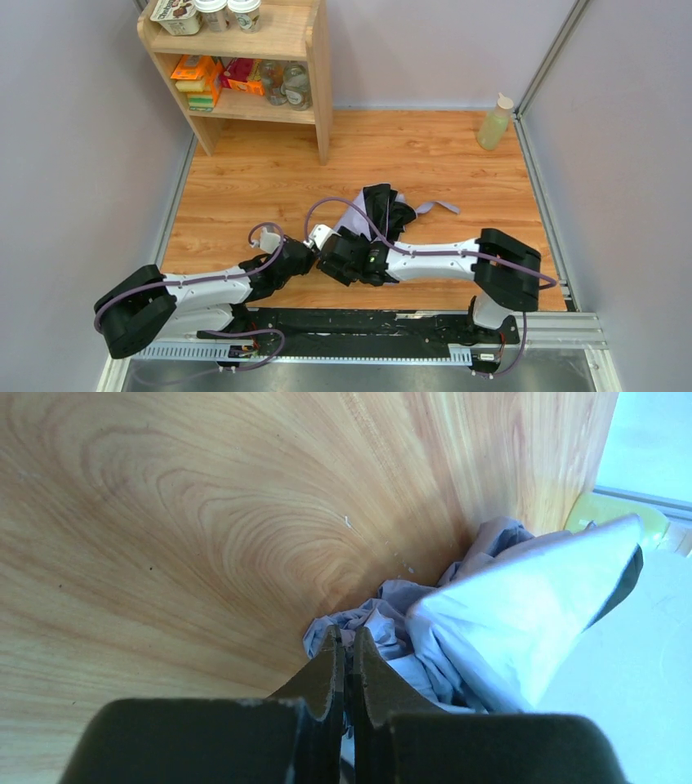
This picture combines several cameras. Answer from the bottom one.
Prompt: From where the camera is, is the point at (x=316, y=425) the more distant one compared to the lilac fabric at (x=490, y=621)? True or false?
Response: false

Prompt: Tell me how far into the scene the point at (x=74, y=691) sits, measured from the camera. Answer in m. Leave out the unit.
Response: 0.093

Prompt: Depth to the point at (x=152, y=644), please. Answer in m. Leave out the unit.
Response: 0.106

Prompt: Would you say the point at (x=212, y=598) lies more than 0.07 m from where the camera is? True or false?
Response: true

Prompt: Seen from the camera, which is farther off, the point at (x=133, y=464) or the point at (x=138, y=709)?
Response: point at (x=133, y=464)

